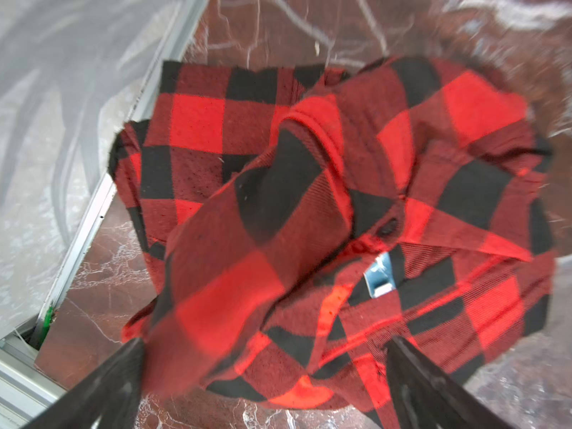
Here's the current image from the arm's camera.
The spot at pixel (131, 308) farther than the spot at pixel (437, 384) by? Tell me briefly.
16.2 cm more distance.
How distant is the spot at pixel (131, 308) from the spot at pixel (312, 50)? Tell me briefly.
Just about 28.8 cm.
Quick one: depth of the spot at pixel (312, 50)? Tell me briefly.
The camera is 20.6 cm from the spot at pixel (312, 50).
